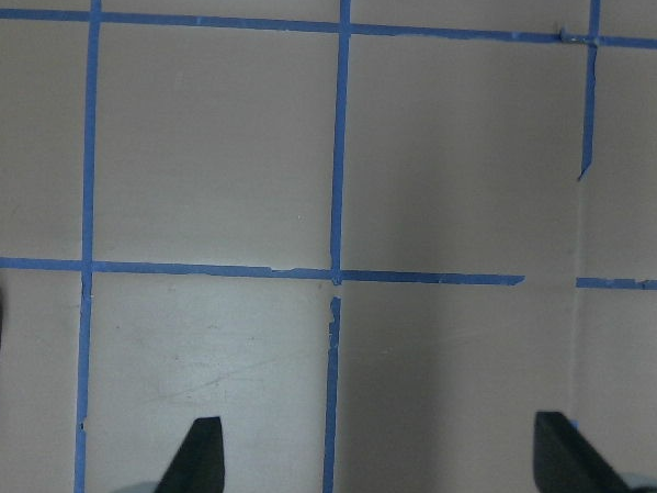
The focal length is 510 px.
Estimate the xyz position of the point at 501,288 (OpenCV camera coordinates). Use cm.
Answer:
(17.1, 4.1, 50.1)

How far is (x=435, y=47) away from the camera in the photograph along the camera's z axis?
49.6 cm

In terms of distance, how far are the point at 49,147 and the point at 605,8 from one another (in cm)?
56.1

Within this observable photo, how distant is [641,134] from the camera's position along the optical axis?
0.50 m

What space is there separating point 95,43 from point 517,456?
57.7 centimetres

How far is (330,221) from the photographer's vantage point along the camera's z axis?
0.50m

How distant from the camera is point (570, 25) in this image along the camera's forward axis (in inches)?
19.54

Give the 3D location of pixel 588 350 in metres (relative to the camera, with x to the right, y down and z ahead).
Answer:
(0.259, 0.104, 0.504)

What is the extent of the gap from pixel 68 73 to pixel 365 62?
28.7cm

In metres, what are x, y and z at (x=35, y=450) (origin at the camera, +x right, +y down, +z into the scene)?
(-0.285, 0.199, 0.499)

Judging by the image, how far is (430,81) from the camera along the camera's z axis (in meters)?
0.50

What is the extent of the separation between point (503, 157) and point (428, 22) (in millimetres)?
152

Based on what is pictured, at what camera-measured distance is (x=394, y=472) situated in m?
0.50

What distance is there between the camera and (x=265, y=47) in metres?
0.49

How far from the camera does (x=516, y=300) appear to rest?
502mm

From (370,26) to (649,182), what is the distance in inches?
12.51

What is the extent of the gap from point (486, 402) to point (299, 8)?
42.8cm

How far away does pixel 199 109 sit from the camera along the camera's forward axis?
49.4 centimetres
